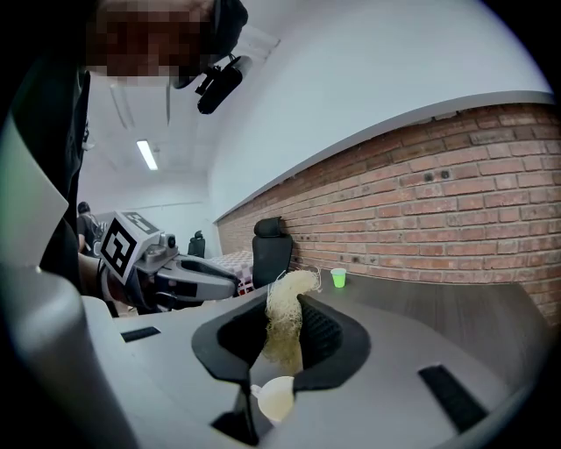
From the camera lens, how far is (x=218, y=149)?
2.301 meters

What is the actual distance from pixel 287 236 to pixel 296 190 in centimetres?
36.5

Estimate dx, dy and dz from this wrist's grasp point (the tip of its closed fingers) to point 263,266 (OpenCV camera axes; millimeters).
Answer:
(-167, 313, 1075)

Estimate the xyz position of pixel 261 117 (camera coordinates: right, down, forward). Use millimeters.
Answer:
(-190, -1000, 1008)

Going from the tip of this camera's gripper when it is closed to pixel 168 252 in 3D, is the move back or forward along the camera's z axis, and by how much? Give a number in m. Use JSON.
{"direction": "forward", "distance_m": 0.064}

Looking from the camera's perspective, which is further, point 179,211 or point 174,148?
point 179,211

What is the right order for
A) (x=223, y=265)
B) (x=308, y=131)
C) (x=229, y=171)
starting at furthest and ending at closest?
(x=229, y=171)
(x=223, y=265)
(x=308, y=131)

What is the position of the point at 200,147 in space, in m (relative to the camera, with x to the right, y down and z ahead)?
(-1.992, -1.906, 2.650)

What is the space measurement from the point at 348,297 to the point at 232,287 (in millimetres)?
540

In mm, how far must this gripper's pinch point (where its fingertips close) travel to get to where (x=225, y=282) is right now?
94

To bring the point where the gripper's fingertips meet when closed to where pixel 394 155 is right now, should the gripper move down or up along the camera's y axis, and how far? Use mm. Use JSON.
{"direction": "up", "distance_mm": 382}

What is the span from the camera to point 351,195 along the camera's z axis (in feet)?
2.207

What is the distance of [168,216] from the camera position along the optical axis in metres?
3.135

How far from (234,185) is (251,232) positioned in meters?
0.689

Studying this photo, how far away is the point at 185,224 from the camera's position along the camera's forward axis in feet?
11.122

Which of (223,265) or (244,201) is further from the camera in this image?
(244,201)

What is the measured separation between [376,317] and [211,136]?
3.776 metres

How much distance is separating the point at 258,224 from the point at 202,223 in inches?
126.96

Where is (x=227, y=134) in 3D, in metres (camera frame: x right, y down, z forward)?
(-0.887, -1.481, 1.809)

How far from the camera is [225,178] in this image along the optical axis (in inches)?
80.01

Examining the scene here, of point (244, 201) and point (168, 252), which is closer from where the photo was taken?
point (168, 252)

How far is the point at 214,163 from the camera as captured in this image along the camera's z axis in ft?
8.861

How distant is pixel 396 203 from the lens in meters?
0.499

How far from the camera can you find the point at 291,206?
3.526ft

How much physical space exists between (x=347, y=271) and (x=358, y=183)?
0.514m

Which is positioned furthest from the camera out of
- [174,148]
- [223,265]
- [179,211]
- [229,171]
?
[179,211]

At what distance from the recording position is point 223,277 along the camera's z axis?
186 mm
